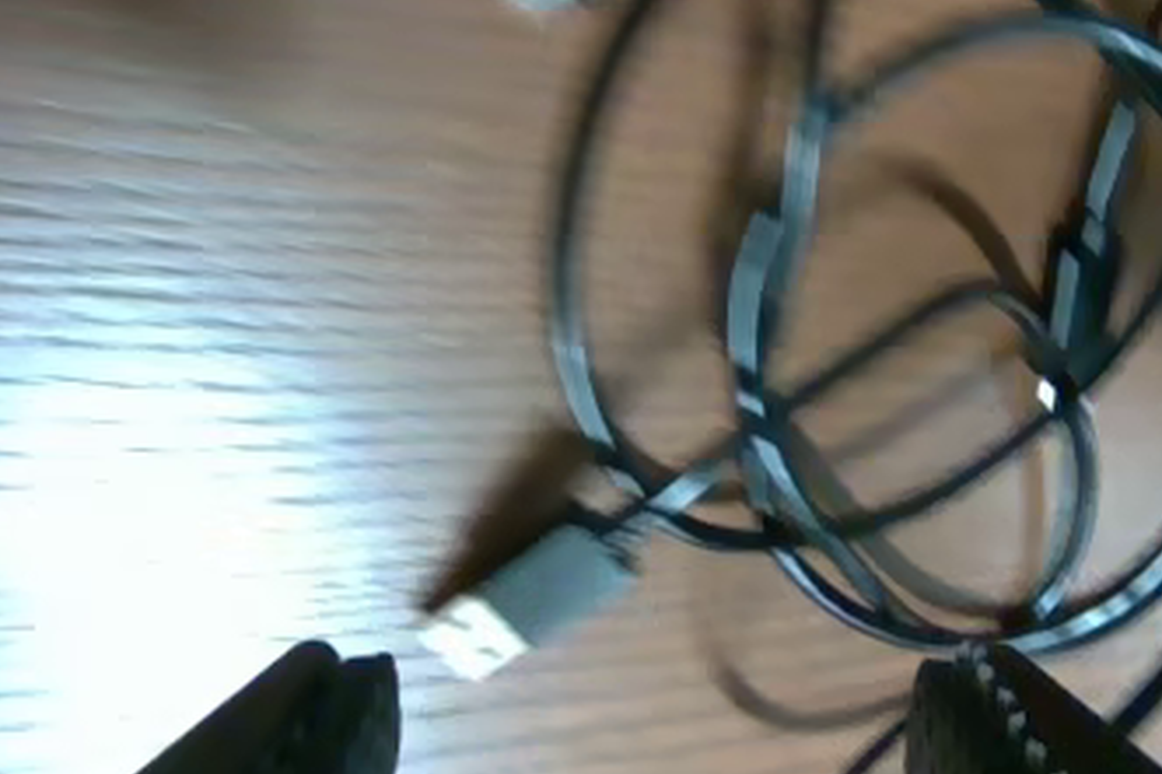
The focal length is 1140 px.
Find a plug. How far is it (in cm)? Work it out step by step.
Location: (568, 579)
Opposite edges: (446, 660), (610, 546)
Size in the image = sqrt((610 - 446)^2 + (660 - 546)^2) = 200 px
Real size: about 3.2 cm
Depth = focal length * real size / size in the image = 1140 * 3.2 / 200 = 18.2 cm
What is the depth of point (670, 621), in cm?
20.5
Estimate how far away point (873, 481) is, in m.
0.214
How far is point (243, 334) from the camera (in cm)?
14.7
